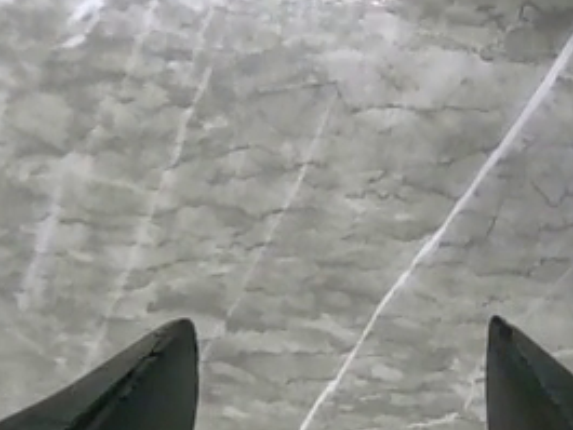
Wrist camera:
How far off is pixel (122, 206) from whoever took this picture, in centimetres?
The camera is 26.2 cm from pixel (122, 206).
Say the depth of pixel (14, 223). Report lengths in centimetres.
Around 28.2 cm.
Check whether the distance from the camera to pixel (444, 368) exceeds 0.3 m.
No.
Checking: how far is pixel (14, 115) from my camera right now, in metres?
Roughly 0.256 m from the viewpoint.
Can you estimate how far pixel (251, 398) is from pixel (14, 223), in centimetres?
Somewhere around 9.7 cm.
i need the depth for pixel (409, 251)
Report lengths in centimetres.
Pixel (409, 251) sits about 23.6 cm away.
